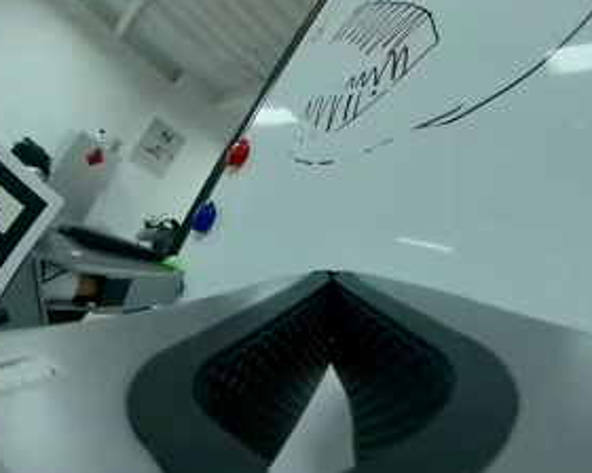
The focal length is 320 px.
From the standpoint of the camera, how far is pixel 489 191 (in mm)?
119

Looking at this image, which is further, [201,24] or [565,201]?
[201,24]

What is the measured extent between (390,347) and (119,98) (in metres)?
3.73

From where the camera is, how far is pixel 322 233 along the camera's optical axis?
181 mm

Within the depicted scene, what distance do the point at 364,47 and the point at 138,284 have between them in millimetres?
251

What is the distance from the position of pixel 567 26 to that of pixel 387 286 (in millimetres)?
157

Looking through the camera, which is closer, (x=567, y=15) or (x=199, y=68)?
(x=567, y=15)

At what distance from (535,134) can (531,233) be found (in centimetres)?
4.5

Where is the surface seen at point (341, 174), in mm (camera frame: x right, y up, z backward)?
(27, 36, -189)

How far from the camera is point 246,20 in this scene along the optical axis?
7.088 ft

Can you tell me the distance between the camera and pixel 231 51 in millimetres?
2683

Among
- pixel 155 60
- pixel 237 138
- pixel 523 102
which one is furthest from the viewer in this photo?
pixel 155 60

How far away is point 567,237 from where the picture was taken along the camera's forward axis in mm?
91

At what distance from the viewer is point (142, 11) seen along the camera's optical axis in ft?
8.43

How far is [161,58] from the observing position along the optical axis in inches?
125.22

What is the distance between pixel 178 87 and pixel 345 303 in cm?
381.2

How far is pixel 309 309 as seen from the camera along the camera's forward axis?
0.10m

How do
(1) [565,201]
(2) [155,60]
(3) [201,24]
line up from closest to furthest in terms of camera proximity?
(1) [565,201] < (3) [201,24] < (2) [155,60]

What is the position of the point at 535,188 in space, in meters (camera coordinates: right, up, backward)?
(0.092, 0.012, -0.104)

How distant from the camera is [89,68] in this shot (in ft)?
9.10

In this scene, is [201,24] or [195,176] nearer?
[201,24]

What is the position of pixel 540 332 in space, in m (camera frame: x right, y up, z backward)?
(0.058, -0.028, -0.070)

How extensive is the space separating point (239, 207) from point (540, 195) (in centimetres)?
20.7
